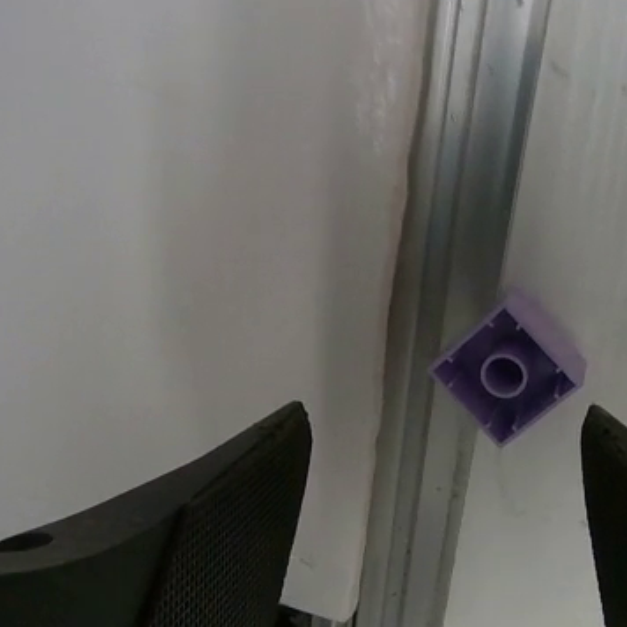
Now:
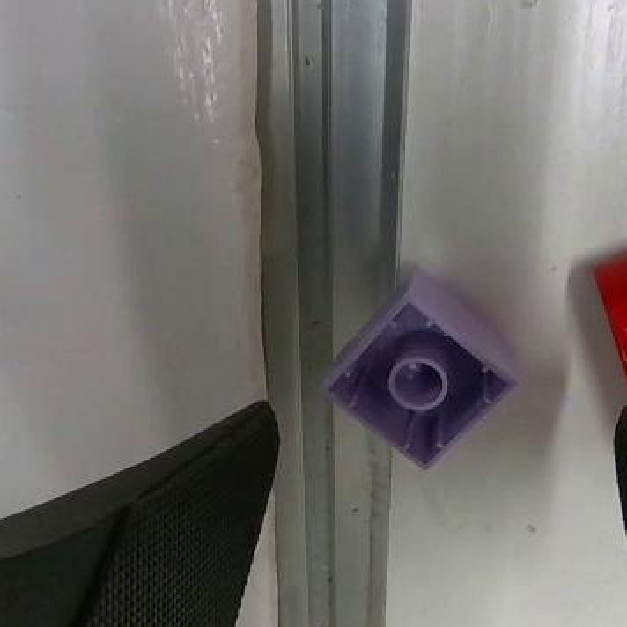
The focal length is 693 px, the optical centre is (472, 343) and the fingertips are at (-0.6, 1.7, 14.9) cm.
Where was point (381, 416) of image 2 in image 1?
[471, 398]
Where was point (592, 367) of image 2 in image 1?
out of view
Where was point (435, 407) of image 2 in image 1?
[515, 397]
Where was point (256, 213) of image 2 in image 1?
[397, 230]
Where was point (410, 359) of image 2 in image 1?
[500, 355]
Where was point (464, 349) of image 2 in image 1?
[543, 351]
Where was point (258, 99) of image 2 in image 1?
[412, 144]
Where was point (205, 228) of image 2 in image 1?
[358, 237]
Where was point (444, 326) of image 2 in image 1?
[530, 331]
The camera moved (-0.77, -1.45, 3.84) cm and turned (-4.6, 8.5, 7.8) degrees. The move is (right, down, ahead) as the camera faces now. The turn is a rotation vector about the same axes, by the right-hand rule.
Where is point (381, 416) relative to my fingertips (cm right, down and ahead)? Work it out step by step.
Match in image 1: (471, 398)
Lens distortion: small
With the camera's turn undone = (471, 398) rotated by (4.6, -8.5, -7.8) degrees = (372, 349)
Parallax in y = 349 - 416 = -67 px
Pixels from centre = 349 - 343 = 6 px
Depth = (focal length * move down - pixels from centre * move ahead) / parallax = (693 * (-1.45) - 6 * 3.84) / (-67) = (-1004.85 - 23.04) / (-67) = -1027.89 / (-67) = 15.3 cm
Right of the camera = (x - centre x) * depth / focal length = (381 - 472) * 15.3 / 693 = -2.0 cm
Down from the camera = (y - centre y) * depth / focal length = (416 - 343) * 15.3 / 693 = 1.6 cm
Offset = (right, down, depth) - fingertips = (-2.0, 1.6, 15.3) - (-0.6, 1.7, 14.9) = (-1.4, -0.1, 0.4) cm
Between the fingers? yes
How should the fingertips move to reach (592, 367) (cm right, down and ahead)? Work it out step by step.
Match in image 1: out of view, so can't triangulate
Depth by eye ≈ 17.3 cm
Right of the camera = (x - centre x) * depth / focal length = (592 - 472) * 17.3 / 693 = 3.0 cm
Down from the camera = (y - centre y) * depth / focal length = (367 - 343) * 17.3 / 693 = 0.6 cm
Offset = (right, down, depth) - fingertips = (3.0, 0.6, 17.3) - (-0.6, 1.7, 14.9) = (3.6, -1.1, 2.4) cm
Between the fingers? no
